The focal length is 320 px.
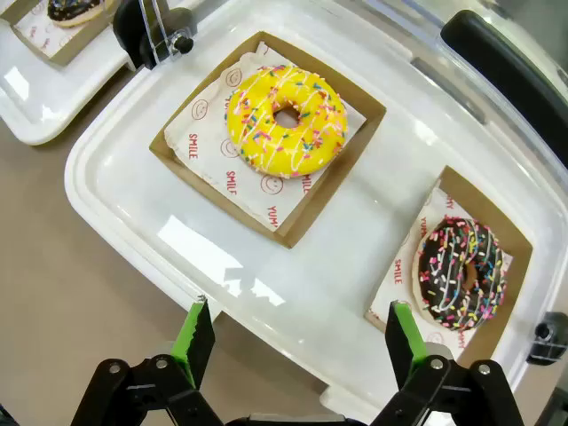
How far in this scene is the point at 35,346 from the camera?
0.215 m

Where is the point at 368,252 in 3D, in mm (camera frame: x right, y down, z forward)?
(68, 26, 256)

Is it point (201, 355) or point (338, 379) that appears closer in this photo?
point (201, 355)

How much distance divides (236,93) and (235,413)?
25.6cm

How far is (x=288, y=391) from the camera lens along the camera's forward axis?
0.781 feet

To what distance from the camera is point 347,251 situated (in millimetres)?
255

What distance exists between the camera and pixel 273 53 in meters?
0.251

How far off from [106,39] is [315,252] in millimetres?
295

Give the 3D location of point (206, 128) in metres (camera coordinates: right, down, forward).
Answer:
(-0.064, -0.075, 0.247)

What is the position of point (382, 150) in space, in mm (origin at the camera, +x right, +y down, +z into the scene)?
(86, -62, 271)

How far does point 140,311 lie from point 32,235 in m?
0.130

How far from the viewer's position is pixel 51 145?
0.244m

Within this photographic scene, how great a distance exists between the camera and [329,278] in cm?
25.0

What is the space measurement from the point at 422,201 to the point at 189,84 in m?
0.227

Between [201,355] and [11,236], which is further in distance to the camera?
[11,236]

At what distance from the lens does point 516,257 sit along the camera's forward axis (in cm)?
25.5

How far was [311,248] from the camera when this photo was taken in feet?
0.826

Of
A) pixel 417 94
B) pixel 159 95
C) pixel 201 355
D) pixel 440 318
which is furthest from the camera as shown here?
pixel 417 94

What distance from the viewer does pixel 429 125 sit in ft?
0.925

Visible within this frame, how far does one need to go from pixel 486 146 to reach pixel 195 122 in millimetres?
283

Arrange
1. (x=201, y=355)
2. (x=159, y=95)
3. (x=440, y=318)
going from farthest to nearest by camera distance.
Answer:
(x=159, y=95)
(x=440, y=318)
(x=201, y=355)

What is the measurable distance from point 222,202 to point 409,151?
172 millimetres

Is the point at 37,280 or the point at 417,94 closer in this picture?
the point at 37,280
